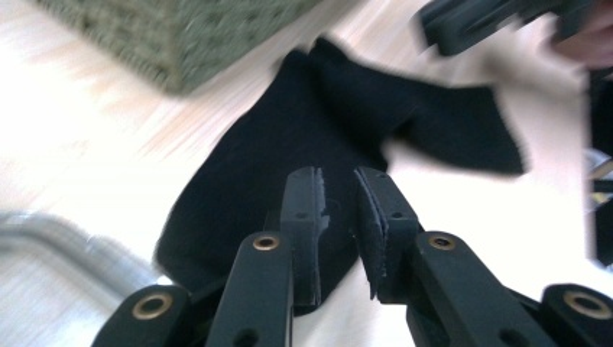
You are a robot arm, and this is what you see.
[request] From where this photo was taken, how far away is the spot at (534,114)? No need to be exact.
[reply] 24 centimetres
[request] Let me know the depth of the spot at (26,206). No need to be exact.
[reply] 11 centimetres
[request] What distance separates the spot at (122,39) from the camera? No need to be exact.
[reply] 14 centimetres
[request] What distance is the spot at (31,103) from the camera at? No need to be exact.
[reply] 13 centimetres
[request] Relative to the camera, is the spot at (262,54) nearer than the spot at (495,42)?
[reply] Yes
[request] Can you tell how far the spot at (165,120) is from the camera? No need to be exact.
[reply] 15 centimetres
